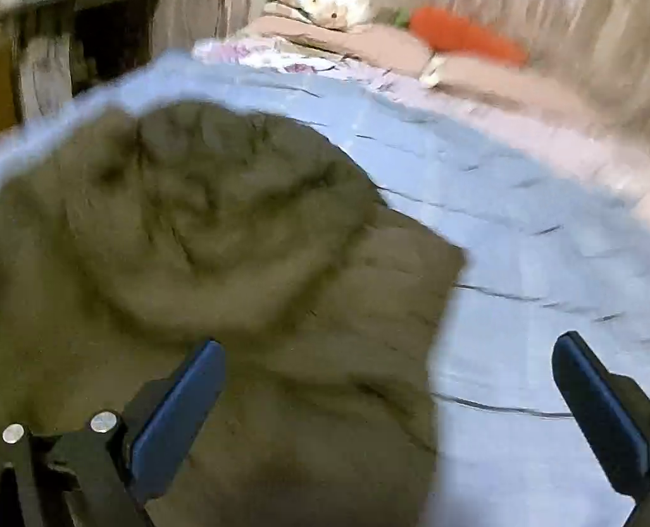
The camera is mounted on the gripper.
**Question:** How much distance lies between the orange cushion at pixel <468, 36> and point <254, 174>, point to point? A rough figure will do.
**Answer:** 132 cm

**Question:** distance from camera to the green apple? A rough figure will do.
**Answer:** I can't tell, because I don't see any green apple.

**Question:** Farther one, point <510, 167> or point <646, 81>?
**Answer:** point <646, 81>

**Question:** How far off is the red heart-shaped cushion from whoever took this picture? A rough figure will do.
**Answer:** I can't spot any red heart-shaped cushion.

